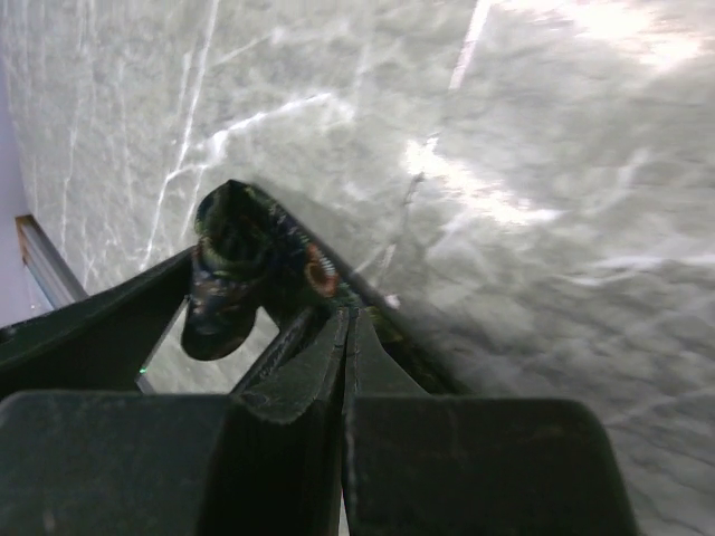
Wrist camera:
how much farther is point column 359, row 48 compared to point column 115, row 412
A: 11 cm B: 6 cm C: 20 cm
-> A
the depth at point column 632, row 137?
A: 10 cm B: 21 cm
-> A
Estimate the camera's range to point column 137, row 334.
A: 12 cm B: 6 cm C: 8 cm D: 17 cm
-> D
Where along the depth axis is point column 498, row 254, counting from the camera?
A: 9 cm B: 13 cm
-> B
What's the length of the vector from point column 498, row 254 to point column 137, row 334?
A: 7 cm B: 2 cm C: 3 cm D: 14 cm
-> D
